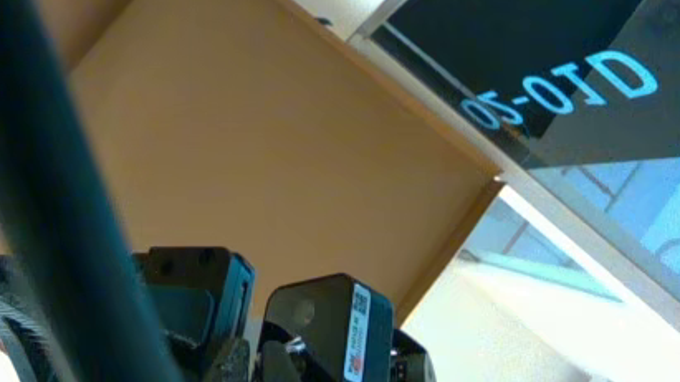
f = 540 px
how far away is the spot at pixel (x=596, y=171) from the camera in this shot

1007 mm.

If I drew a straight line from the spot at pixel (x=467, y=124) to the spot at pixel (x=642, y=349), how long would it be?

942 mm.

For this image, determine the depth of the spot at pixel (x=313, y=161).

1049 mm.

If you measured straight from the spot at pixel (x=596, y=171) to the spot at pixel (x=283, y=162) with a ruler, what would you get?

556 mm.

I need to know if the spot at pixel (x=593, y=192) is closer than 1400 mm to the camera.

Yep.

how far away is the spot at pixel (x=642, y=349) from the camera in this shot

1613 mm.

